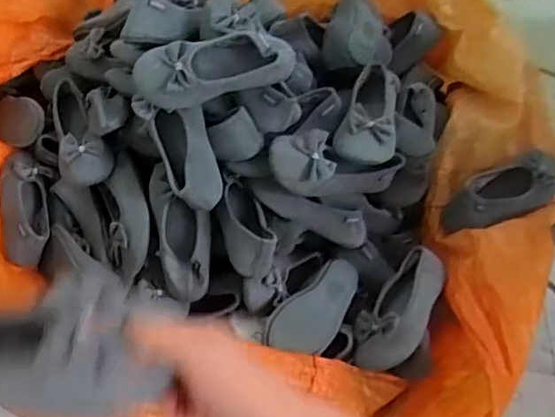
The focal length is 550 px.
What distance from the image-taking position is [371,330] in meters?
0.909

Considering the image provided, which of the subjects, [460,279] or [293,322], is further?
[460,279]

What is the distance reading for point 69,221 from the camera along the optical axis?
3.145 feet

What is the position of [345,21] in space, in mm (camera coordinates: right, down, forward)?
(113, -341, 1104)

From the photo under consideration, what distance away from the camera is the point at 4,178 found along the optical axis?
36.43 inches

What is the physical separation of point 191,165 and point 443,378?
1.871ft

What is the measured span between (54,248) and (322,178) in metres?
0.461

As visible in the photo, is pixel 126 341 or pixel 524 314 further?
pixel 524 314

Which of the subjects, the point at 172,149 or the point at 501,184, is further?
the point at 501,184

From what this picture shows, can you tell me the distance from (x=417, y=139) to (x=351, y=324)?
34.4 centimetres

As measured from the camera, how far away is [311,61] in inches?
43.76

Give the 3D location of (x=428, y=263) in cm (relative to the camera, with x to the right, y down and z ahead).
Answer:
(24.2, 9.7, 98.5)

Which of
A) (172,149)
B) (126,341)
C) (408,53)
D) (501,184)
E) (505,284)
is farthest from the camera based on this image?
(408,53)

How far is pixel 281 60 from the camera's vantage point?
0.853m

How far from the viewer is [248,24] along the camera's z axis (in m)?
0.916

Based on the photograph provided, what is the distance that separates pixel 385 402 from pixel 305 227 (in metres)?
0.306

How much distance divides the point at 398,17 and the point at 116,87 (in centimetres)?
65.1

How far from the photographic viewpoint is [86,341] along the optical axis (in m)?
0.310

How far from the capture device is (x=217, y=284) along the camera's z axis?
90.4 cm

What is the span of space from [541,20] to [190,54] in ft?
4.499

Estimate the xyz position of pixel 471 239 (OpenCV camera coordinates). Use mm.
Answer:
(316, 59, 1017)

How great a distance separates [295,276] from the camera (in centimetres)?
103.3

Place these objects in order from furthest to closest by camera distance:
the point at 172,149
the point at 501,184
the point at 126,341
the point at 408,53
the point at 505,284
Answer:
the point at 408,53
the point at 501,184
the point at 505,284
the point at 172,149
the point at 126,341
